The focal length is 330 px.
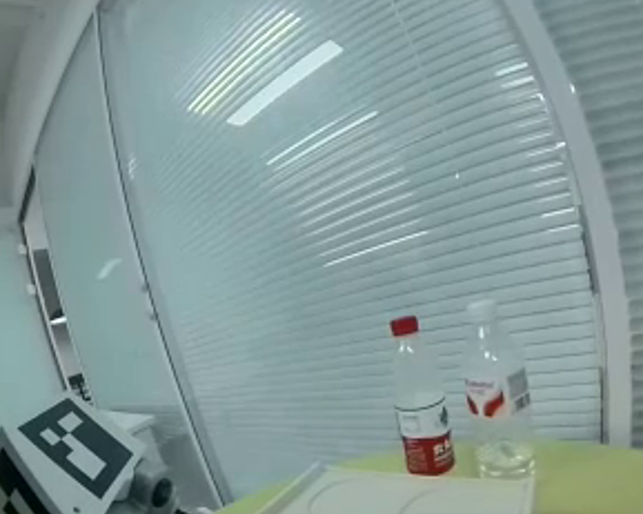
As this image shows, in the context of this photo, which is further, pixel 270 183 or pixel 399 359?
pixel 270 183

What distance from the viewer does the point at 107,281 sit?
119.1 centimetres

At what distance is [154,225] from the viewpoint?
973mm

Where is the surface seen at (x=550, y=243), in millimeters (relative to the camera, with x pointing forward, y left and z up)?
(434, -318, 35)

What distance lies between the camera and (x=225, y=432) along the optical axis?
879 millimetres

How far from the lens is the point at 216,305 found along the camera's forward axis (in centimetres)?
84.5

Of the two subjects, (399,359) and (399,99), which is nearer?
(399,359)

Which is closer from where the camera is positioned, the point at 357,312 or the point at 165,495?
the point at 165,495

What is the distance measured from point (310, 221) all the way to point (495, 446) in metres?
0.499

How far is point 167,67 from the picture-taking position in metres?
0.909

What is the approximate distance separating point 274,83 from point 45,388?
2.725m

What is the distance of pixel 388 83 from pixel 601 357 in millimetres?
522

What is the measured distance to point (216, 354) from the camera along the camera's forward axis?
86.1cm

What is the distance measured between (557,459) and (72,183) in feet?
6.102

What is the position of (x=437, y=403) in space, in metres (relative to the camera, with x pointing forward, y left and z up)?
(0.341, -0.134, -0.159)

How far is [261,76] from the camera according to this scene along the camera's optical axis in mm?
717

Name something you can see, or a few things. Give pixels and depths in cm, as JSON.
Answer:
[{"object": "marker cube", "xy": [56, 483], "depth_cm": 9.5}]

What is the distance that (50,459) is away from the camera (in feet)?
0.340
